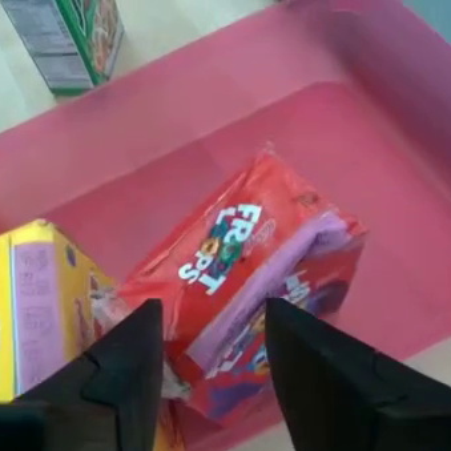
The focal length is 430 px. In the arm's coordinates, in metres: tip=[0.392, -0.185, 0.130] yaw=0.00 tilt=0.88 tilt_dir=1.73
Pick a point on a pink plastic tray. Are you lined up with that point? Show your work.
Pink plastic tray: at (330, 79)
Spot straight below the gripper: (215, 320)
Error right in the image ≈ 0.074 m
Error up in the image ≈ 0.191 m
Image right, in the arm's axes = (cos(yaw), sin(yaw)) = (cos(0.00), sin(0.00)) = (1.000, 0.000)
Image up, in the arm's axes = (-sin(yaw), cos(yaw)) = (0.000, 1.000)
Move = error right * image right + error up * image up = 0.074 * (1.000, 0.000) + 0.191 * (0.000, 1.000) = (0.074, 0.191) m
New position = tip + move = (0.392, -0.185) + (0.074, 0.191) = (0.466, 0.006) m
Length of the move = sqrt(0.074^2 + 0.191^2) = 0.205 m
Lined up (within 0.02 m)? 0.205 >= 0.02, so no
